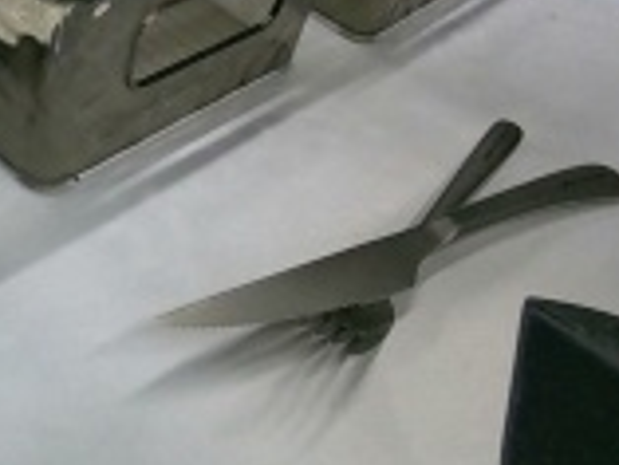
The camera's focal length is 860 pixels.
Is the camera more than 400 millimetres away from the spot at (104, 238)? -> nope
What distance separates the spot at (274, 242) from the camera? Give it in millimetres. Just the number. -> 308
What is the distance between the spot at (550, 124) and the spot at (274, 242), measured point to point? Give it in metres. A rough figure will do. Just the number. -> 0.17
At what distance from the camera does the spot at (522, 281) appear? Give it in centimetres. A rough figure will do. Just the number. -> 33
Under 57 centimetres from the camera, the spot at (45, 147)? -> yep
